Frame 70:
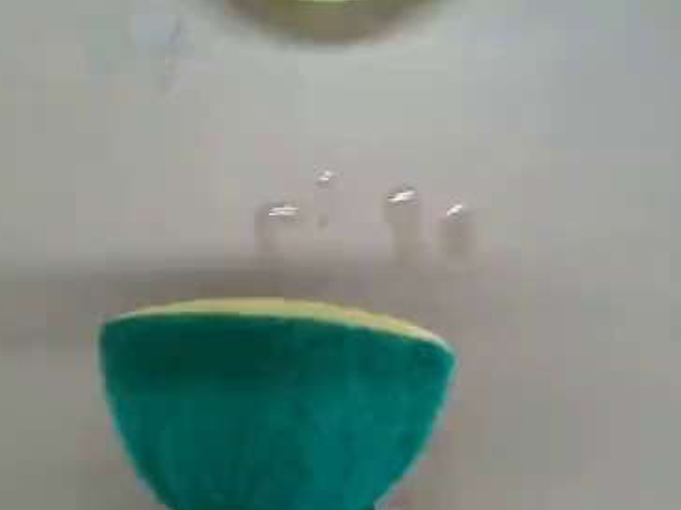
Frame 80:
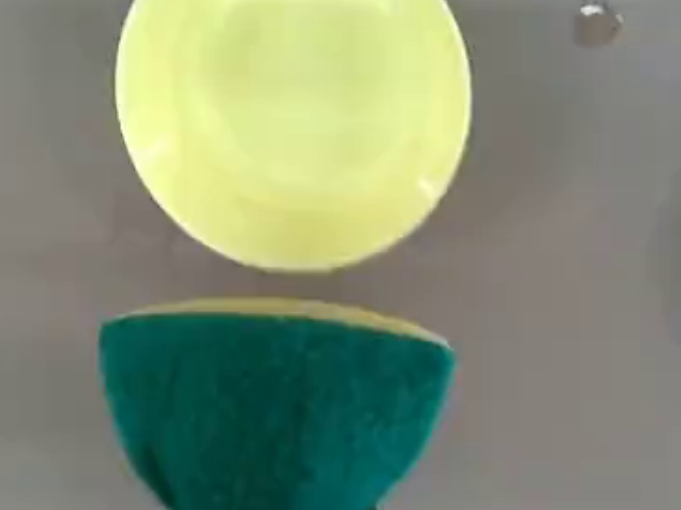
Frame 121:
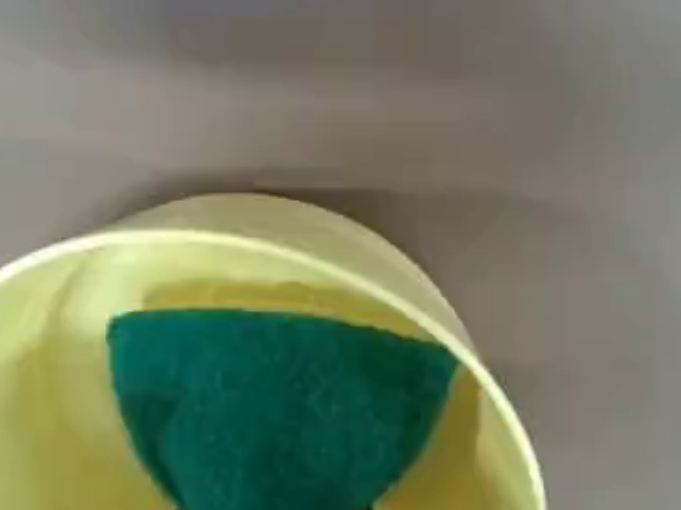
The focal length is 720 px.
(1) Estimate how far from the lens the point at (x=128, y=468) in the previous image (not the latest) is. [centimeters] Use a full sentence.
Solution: The distance between the lens and the point at (x=128, y=468) in the previous image (not the latest) is 36.8 cm.
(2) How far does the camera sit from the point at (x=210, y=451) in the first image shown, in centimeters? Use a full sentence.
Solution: The photo places the point at (x=210, y=451) in the first image shown at a depth of 12.0 cm.
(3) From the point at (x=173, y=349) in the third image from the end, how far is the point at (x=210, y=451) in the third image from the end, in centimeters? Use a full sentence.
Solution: Between the point at (x=173, y=349) in the third image from the end and the point at (x=210, y=451) in the third image from the end, the distance is 1.9 cm.
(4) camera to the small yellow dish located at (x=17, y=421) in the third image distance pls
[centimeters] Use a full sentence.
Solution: From the lens, the small yellow dish located at (x=17, y=421) in the third image is about 15.1 cm away.
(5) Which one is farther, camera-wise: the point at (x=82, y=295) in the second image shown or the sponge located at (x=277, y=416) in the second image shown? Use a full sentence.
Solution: Of the two, the point at (x=82, y=295) in the second image shown and the sponge located at (x=277, y=416) in the second image shown, the farther is the point at (x=82, y=295) in the second image shown.
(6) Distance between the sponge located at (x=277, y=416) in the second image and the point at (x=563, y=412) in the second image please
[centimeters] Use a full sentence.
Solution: The distance of the sponge located at (x=277, y=416) in the second image from the point at (x=563, y=412) in the second image is about 25.5 cm.
